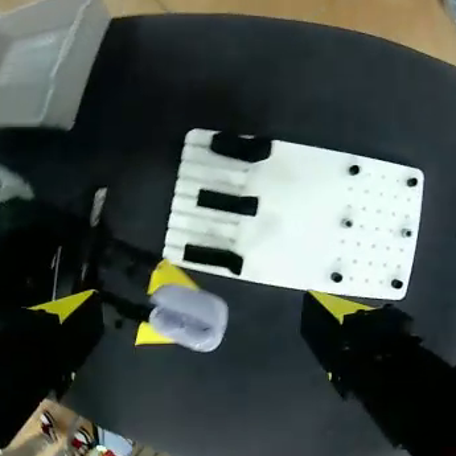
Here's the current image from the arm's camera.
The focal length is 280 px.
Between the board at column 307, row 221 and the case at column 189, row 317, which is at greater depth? The board.
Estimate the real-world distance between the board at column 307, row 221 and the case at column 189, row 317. 0.180 m.
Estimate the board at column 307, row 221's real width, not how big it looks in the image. 0.160 m.
